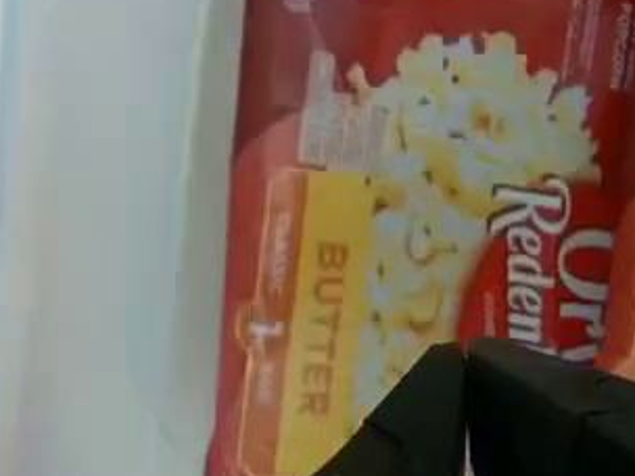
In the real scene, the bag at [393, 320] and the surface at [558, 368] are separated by 6 cm, point to point.
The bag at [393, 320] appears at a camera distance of 14 cm.
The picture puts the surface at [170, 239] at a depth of 17 cm.
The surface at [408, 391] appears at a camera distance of 8 cm.
